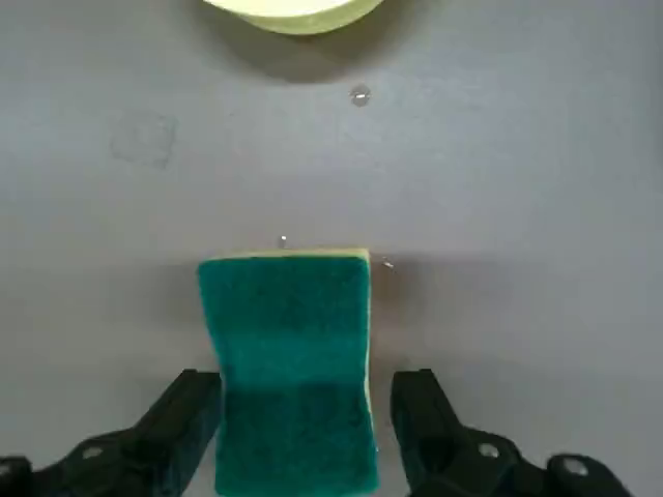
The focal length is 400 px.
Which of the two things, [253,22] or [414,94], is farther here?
[414,94]

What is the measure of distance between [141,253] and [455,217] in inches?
5.76

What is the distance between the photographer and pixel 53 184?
18.9 centimetres

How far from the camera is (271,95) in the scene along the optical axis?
0.580ft

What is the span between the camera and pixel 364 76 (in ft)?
0.57

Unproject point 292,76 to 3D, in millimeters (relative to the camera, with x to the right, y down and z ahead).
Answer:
(-18, -78, 175)

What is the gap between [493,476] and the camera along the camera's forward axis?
83 millimetres

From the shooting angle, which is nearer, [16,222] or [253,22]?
[253,22]

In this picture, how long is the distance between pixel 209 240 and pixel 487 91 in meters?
0.14

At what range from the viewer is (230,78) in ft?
0.58

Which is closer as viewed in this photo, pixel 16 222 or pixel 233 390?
pixel 233 390

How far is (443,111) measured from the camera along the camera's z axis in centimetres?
17.2

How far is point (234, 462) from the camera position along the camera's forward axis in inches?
6.41

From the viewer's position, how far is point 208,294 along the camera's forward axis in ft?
0.52

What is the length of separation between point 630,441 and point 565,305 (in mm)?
71

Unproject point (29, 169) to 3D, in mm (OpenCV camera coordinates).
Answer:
(-145, -40, 189)

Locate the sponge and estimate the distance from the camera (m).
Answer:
(288, 343), 0.159 m

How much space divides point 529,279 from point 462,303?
1.23 inches
